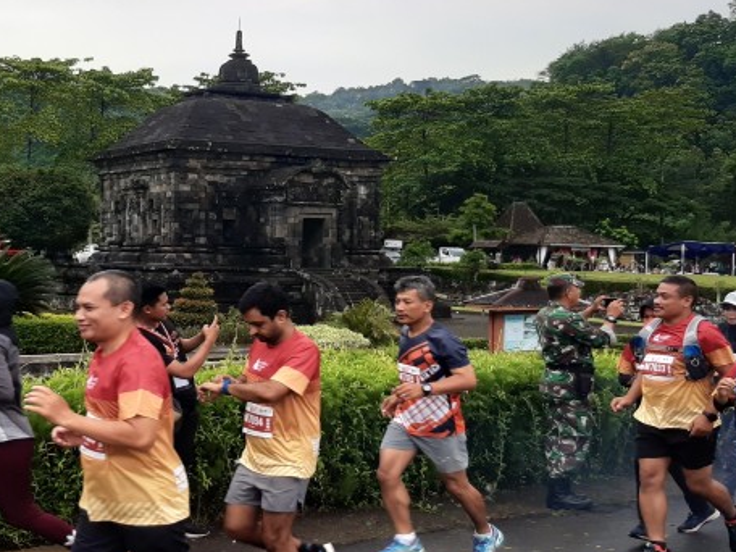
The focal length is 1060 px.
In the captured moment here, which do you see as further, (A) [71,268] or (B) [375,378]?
(A) [71,268]

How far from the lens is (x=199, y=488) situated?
7.06 m

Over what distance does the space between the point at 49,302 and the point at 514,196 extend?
4031cm

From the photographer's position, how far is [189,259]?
102ft

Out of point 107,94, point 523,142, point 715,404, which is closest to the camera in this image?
point 715,404

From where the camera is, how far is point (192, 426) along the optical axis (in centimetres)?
680

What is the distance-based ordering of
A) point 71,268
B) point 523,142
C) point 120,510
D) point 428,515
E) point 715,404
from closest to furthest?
1. point 120,510
2. point 715,404
3. point 428,515
4. point 71,268
5. point 523,142

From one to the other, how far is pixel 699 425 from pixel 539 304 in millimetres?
6093

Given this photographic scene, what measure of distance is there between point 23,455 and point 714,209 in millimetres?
60496

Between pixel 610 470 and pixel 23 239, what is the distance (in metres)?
35.3

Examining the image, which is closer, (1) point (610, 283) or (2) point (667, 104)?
(1) point (610, 283)

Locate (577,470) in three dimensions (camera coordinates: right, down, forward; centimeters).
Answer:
(163, 153, 844)

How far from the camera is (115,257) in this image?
32.9 m

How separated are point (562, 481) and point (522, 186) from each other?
52351 millimetres

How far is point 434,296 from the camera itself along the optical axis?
21.0 ft

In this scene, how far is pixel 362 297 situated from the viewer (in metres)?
31.4

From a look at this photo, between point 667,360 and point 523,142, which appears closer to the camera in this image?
point 667,360

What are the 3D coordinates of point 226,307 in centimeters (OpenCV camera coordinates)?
(-407, 91, 3010)

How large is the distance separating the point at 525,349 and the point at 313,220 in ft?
72.4

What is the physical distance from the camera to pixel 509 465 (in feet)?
28.9

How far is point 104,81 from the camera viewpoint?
2034 inches

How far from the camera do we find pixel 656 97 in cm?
6259

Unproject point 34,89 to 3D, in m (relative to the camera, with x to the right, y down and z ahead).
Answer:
(-15.81, -8.85, 49.23)
